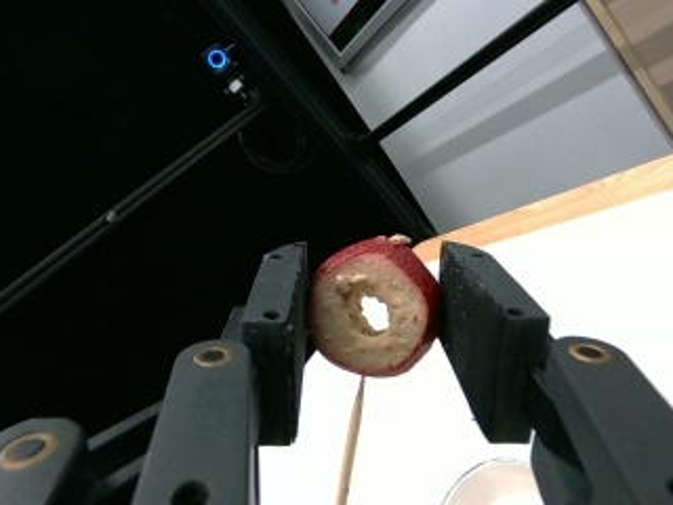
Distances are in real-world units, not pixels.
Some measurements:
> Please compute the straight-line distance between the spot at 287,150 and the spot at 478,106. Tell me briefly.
Close to 0.66 m.
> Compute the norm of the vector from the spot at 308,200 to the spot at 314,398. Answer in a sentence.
I'd say 1.14 m.
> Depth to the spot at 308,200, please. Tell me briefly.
Around 1.57 m.
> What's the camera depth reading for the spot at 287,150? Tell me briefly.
Close to 1.56 m.
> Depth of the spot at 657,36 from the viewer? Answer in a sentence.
The spot at 657,36 sits about 1.15 m away.
